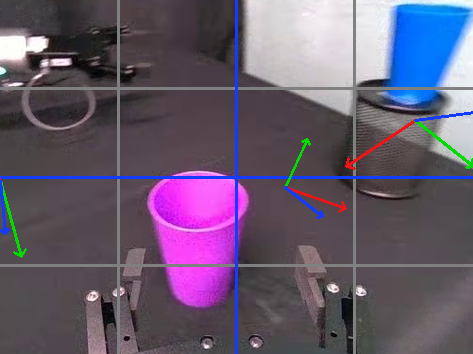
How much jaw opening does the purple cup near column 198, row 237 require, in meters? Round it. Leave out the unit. 0.06
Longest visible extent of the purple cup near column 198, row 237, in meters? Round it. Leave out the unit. 0.09
